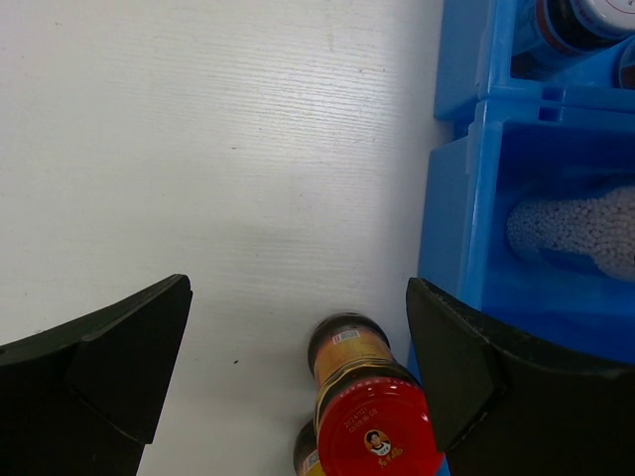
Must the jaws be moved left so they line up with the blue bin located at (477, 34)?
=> No
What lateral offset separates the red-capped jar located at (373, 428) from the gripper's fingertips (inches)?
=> 1.5 inches to the right
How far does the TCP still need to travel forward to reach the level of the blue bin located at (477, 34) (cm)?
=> About 14.8 centimeters
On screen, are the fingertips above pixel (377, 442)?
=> Yes
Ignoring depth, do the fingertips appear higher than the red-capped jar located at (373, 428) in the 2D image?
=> Yes
